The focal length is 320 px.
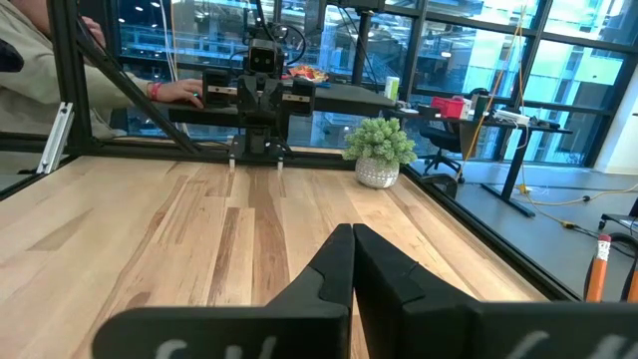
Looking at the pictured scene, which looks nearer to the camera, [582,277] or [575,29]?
[582,277]

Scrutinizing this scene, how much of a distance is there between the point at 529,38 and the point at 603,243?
4.43 meters

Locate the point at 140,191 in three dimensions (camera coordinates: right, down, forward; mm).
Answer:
(-309, 21, 535)

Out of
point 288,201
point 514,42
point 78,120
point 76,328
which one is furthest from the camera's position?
point 514,42

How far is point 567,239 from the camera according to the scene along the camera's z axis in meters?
2.43

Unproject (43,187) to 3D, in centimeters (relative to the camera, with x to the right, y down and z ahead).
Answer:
(-44.8, 1.4, 50.7)

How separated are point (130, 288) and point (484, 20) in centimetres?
420.9

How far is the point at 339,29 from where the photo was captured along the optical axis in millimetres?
3166

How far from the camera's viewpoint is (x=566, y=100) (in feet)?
13.32

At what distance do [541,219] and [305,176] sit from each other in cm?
280.0

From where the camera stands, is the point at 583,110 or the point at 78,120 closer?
the point at 78,120

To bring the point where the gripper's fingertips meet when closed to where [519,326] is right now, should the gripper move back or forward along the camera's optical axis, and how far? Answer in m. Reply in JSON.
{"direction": "back", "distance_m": 0.074}

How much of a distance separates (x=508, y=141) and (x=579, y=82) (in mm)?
1194

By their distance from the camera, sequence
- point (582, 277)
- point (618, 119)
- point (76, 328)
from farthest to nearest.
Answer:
point (618, 119) → point (582, 277) → point (76, 328)

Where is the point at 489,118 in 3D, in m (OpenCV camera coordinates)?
(1.330, -0.495, 2.604)

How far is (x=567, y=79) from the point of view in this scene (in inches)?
156.52

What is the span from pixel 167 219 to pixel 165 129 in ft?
0.95

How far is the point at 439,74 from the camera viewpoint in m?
3.67

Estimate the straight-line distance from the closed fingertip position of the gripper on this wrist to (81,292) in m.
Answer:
0.34

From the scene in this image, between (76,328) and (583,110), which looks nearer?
(76,328)

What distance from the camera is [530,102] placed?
401.0 cm

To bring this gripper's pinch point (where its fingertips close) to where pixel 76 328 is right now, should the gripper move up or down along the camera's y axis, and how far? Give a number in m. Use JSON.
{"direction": "down", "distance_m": 0.110}

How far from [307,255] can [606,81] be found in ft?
17.22

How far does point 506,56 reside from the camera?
3708 mm

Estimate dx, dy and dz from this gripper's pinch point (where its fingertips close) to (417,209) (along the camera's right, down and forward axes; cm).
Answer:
(16.1, 3.9, 49.8)

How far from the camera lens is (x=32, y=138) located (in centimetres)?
66.4

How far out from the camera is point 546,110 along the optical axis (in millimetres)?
4071
